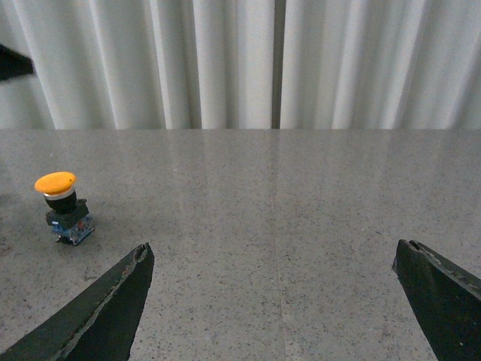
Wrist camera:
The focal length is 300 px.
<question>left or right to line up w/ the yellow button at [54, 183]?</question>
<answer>left</answer>
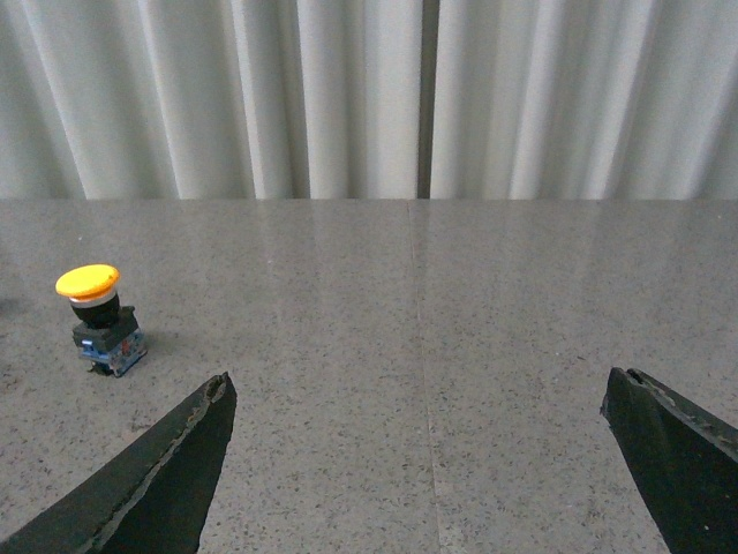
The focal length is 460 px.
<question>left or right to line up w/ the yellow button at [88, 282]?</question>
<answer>left</answer>
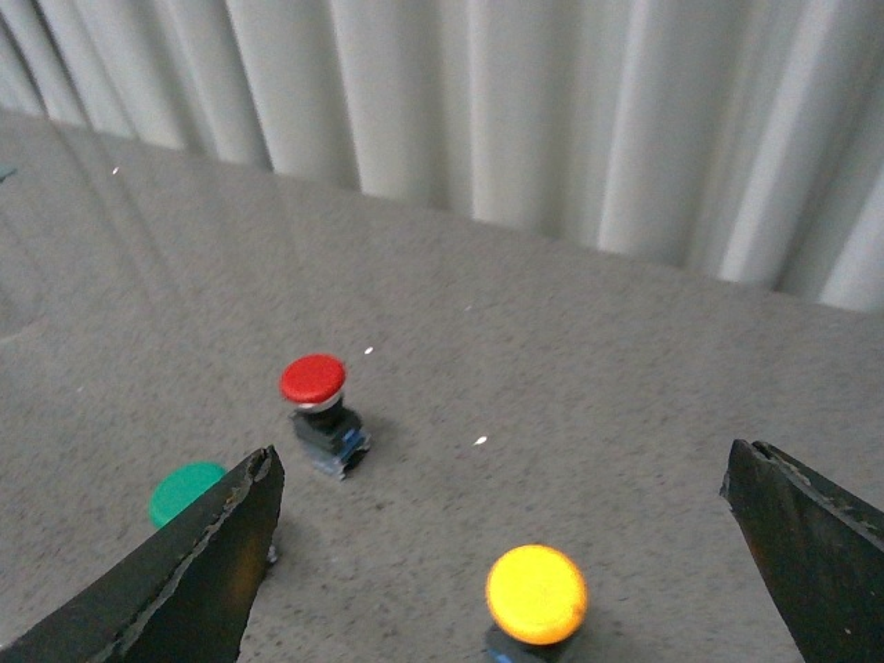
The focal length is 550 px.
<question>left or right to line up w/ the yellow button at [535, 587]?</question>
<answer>right</answer>
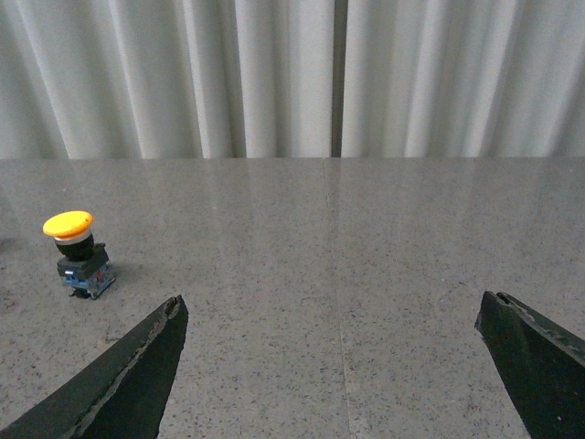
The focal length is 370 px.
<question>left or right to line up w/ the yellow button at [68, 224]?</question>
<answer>left</answer>
